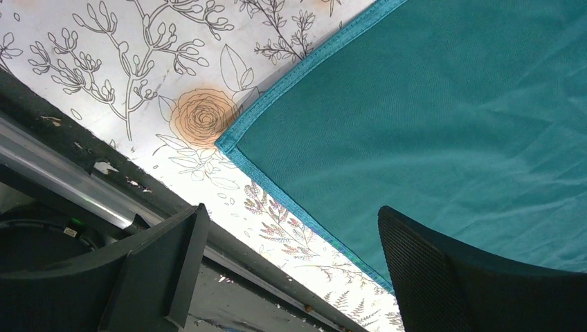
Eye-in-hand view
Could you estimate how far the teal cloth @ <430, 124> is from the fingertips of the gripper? ~0.124 meters.
